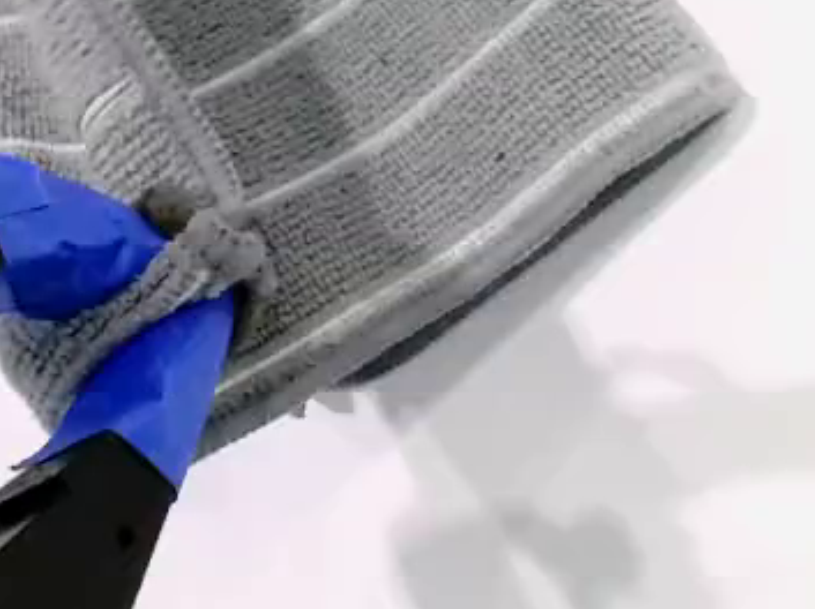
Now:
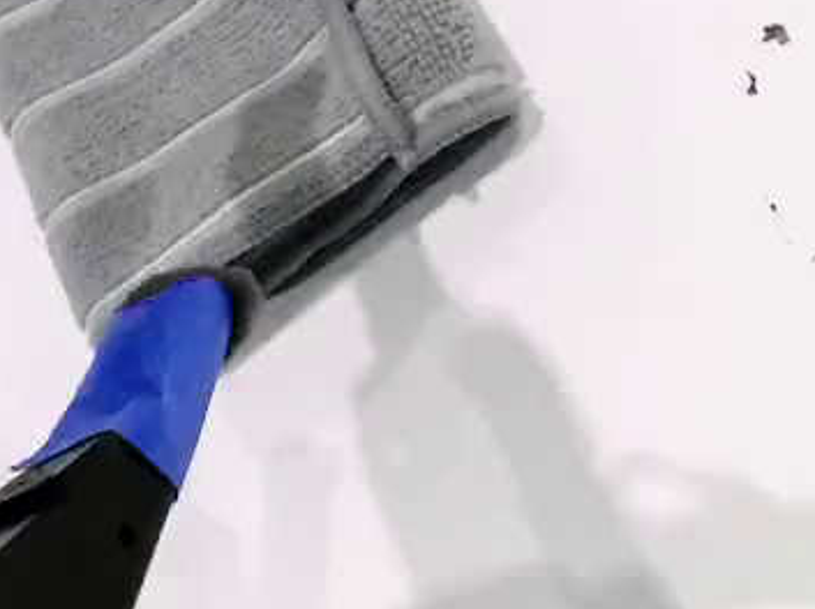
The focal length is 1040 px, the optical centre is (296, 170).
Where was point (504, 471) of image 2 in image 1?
[591, 535]
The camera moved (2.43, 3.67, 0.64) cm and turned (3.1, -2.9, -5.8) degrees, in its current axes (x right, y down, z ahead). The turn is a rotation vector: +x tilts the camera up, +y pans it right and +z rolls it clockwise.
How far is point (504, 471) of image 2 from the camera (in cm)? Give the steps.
In image 1: (591, 535)
Lens distortion: small
With the camera's turn undone = (591, 535) rotated by (-3.1, 2.9, 5.8) degrees = (613, 638)
Parallax in y = 638 - 471 = 167 px
Pixels from centre = 638 - 170 = 468 px
Depth = (focal length * move down - pixels from centre * move ahead) / parallax = (1040 * 3.67 - 468 * 0.64) / 167 = (3816.8 - 299.52) / 167 = 3517.28 / 167 = 21.1 cm
